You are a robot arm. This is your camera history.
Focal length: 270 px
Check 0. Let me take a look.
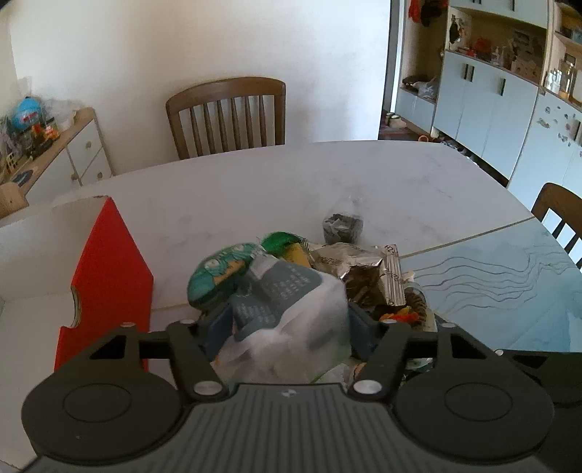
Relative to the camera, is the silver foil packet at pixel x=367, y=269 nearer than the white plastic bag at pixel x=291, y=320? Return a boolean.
false
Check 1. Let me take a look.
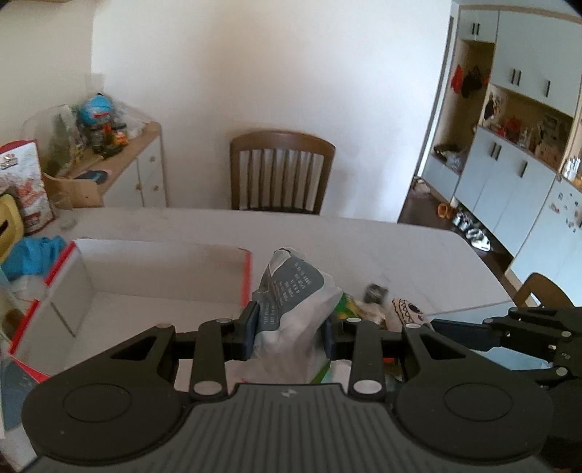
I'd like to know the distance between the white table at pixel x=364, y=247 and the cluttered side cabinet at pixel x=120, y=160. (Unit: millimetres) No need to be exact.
774 mm
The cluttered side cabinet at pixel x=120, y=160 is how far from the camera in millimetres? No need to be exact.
735 mm
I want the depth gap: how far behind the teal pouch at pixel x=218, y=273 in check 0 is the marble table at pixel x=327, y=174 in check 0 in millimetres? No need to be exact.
189 mm
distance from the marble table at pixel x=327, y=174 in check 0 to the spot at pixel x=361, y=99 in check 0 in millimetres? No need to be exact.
940 mm
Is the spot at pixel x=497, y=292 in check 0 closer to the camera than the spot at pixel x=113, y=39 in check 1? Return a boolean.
true
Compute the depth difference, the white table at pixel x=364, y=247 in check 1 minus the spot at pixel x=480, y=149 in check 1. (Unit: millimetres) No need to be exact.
-1353 mm
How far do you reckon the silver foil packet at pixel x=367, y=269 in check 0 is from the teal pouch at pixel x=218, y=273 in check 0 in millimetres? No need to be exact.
117 mm
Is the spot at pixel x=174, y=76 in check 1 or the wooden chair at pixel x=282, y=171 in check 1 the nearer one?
the spot at pixel x=174, y=76 in check 1
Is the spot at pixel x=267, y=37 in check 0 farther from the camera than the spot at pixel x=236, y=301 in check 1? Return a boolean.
true
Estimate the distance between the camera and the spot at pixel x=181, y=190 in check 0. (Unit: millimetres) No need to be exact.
375 mm
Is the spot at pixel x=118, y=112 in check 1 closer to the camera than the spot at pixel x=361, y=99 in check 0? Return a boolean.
true
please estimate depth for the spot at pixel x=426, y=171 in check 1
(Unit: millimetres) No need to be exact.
2785 mm
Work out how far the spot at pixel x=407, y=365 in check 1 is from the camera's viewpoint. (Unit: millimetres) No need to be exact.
77 mm
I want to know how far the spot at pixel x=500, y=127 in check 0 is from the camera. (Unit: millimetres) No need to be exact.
1410 mm
